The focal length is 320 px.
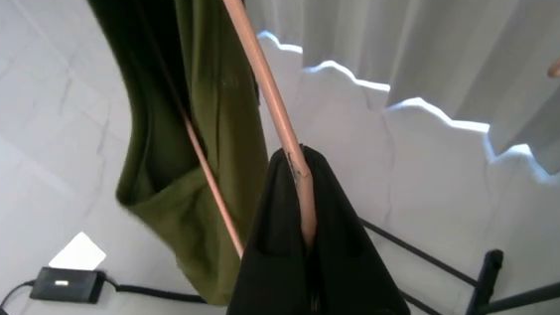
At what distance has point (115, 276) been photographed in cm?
102.8

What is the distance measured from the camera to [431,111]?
4.337 feet

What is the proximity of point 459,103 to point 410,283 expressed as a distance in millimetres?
690

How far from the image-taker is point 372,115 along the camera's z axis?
52.59 inches

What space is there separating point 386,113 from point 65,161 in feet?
4.402

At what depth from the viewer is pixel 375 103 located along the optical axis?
1.368m

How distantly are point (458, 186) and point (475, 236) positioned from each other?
181 mm

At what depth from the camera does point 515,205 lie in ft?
3.600

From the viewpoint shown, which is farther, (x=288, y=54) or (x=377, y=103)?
(x=288, y=54)

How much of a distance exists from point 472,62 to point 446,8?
20.4 centimetres

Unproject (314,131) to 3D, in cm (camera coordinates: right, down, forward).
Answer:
(13.7, -10.4, 130.8)

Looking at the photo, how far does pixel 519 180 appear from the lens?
3.765 ft

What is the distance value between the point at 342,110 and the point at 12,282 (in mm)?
1351

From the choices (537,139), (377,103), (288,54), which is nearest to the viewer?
(537,139)

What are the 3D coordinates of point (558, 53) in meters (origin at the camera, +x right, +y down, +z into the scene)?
(0.769, -0.288, 0.912)

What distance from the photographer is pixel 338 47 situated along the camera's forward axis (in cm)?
141.1

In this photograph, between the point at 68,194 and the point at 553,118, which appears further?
the point at 68,194

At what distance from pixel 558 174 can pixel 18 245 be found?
1.931 meters

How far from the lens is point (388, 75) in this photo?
1340mm

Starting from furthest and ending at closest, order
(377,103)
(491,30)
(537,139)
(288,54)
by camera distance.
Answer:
(288,54) → (377,103) → (537,139) → (491,30)

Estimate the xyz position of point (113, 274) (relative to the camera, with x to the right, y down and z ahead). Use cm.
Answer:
(-55.2, 38.9, 103.0)

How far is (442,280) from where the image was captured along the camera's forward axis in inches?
38.28

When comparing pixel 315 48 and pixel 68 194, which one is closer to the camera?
pixel 68 194
